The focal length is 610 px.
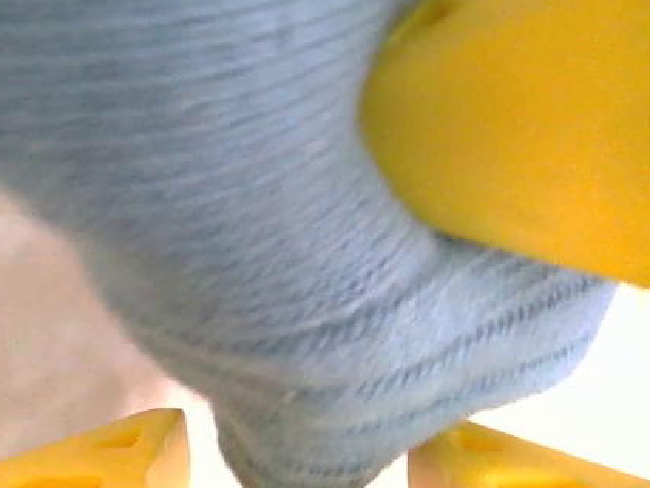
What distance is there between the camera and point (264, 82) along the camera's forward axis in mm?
42

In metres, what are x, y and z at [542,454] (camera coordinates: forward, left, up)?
(0.077, -0.027, -0.026)

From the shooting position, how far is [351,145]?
0.052 meters

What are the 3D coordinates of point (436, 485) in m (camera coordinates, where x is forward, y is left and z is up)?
(0.080, -0.014, -0.031)

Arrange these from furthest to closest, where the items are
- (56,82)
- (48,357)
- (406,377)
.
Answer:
(48,357) > (406,377) > (56,82)

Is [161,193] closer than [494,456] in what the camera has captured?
Yes

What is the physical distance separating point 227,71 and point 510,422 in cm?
19.0

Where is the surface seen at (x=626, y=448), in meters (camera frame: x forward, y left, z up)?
(0.236, -0.113, -0.077)

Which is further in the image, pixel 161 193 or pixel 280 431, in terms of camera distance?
pixel 280 431

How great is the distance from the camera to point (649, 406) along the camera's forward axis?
251 mm

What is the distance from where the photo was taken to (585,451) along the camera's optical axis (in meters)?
0.222

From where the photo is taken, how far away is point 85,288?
0.449 ft

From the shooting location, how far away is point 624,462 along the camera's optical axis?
233mm

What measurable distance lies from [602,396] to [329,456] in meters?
0.200

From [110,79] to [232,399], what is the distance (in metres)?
0.038

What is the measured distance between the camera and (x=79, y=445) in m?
0.077

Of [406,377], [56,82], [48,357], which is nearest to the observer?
[56,82]

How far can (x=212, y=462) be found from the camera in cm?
14.4

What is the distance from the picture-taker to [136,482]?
0.068m

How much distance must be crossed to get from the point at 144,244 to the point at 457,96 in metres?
0.028

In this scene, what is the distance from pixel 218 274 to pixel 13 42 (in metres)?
0.023

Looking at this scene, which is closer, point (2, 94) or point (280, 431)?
point (2, 94)
